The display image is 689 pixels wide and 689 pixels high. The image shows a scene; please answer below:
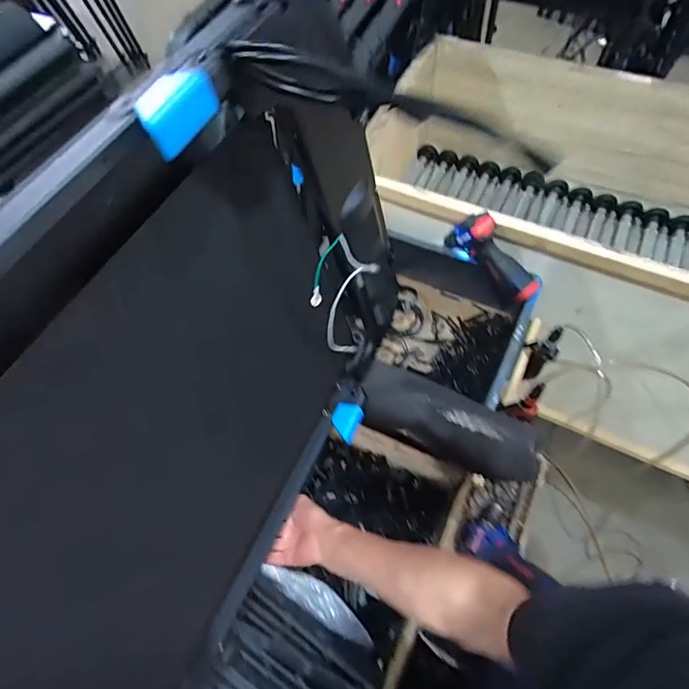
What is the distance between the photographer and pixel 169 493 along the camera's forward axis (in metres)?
0.508

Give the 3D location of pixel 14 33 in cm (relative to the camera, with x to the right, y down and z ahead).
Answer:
(-77.5, -73.1, 101.0)

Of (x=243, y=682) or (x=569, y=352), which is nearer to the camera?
(x=243, y=682)

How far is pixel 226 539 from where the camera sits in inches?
21.01

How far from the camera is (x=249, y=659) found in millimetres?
720

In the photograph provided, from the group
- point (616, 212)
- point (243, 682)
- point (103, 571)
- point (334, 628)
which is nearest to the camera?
point (103, 571)

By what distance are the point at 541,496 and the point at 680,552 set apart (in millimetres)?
410

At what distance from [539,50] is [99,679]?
1.987 metres

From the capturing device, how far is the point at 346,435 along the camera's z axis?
2.120 feet

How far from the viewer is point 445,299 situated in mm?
1103

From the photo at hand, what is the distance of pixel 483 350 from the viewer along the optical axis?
3.402 feet

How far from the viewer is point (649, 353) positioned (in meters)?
1.078

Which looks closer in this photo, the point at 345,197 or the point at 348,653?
the point at 345,197

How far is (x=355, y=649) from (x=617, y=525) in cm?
107.6

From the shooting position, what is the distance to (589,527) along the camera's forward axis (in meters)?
1.408

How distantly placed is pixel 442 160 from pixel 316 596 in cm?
129.2

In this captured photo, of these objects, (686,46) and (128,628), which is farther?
(686,46)

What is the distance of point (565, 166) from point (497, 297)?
1005 millimetres

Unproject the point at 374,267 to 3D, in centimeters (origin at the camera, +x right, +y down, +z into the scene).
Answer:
(3.7, -9.7, 54.6)

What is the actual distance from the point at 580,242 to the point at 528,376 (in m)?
0.304

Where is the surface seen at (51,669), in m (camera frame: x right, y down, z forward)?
(-0.269, 0.298, 0.390)

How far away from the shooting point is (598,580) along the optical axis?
1.382 meters

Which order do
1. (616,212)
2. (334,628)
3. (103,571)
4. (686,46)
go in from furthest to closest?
(616,212) > (686,46) > (334,628) > (103,571)
